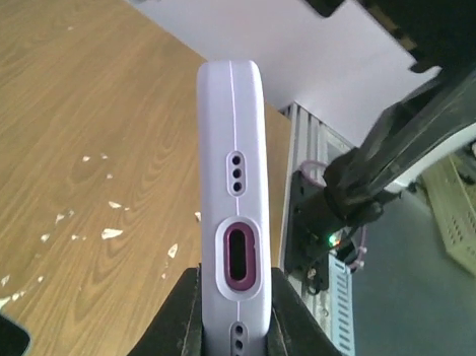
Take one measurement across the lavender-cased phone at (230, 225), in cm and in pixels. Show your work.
Real size ≈ 1.2 cm
Edge pixels: (202, 226), (268, 224)
Size in the image = √((268 - 202)² + (226 - 224)²) = 66 px
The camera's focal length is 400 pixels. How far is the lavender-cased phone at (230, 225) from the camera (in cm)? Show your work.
Depth = focal length · real size / size in the image = 400 · 1.2 / 66 = 7.3 cm
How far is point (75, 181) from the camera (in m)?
0.411
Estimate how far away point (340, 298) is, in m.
0.541
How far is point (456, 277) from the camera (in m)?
0.782
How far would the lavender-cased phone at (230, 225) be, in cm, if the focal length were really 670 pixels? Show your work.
Depth = focal length · real size / size in the image = 670 · 1.2 / 66 = 12.2 cm
